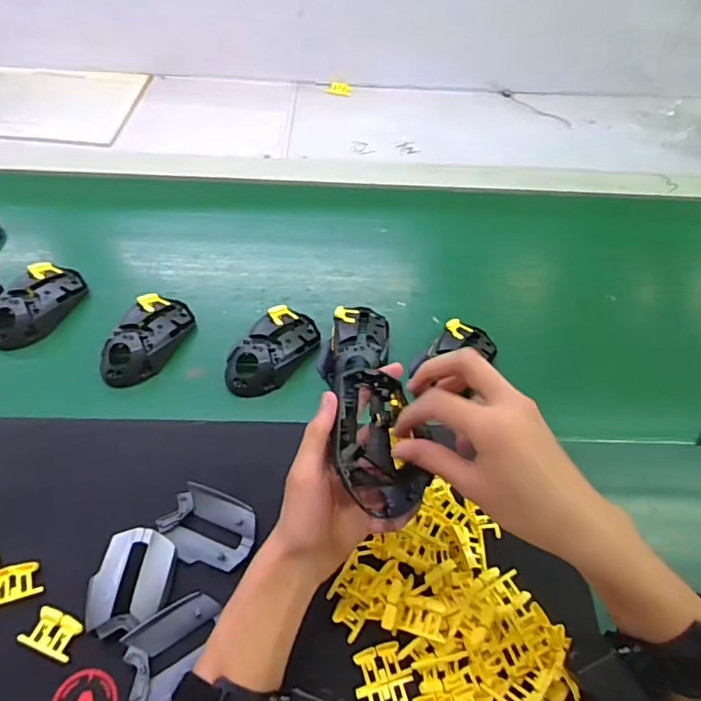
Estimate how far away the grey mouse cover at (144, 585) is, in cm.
43.2
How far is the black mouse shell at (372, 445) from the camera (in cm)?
39.7
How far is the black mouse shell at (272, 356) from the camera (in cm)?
57.1
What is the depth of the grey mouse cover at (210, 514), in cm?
46.1
